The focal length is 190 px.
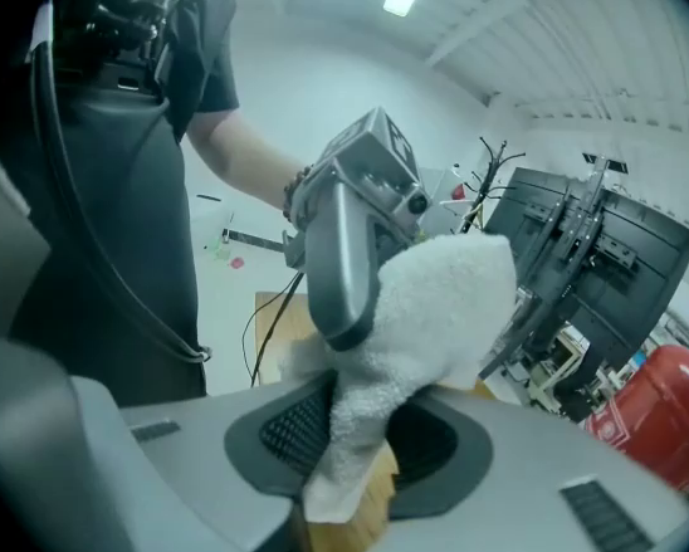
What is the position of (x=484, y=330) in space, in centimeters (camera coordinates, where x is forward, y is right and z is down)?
(6.4, 5.7, 2.2)

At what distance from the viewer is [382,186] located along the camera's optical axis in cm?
12.9

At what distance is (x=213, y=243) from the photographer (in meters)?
1.93

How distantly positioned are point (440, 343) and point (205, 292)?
190.5cm

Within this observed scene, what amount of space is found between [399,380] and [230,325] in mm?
1601

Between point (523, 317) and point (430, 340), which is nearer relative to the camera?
point (430, 340)

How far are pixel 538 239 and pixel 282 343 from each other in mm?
1207

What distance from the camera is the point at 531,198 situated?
785 mm

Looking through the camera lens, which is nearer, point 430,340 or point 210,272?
point 430,340

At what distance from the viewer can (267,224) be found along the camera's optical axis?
2.15 metres

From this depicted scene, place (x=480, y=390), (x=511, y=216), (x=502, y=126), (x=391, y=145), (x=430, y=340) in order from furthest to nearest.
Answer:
(x=502, y=126), (x=511, y=216), (x=480, y=390), (x=391, y=145), (x=430, y=340)

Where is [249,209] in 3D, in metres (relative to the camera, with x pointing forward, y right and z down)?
(2.035, -1.102, -0.762)

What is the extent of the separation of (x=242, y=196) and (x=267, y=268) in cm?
86.8

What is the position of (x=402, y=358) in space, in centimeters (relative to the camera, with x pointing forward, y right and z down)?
(6.8, 2.2, 3.2)

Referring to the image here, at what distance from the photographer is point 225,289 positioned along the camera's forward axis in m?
1.60

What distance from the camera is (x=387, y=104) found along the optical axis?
155.8cm

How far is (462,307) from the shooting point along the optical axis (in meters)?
0.06

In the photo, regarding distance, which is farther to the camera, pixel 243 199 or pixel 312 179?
pixel 243 199

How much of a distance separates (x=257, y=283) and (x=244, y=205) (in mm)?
945

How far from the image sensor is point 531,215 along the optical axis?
75.5 cm

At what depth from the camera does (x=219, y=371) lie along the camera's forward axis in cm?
105.2

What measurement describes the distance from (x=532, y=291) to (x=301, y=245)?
1167 millimetres

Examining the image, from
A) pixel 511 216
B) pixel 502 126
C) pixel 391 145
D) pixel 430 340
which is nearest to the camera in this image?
pixel 430 340
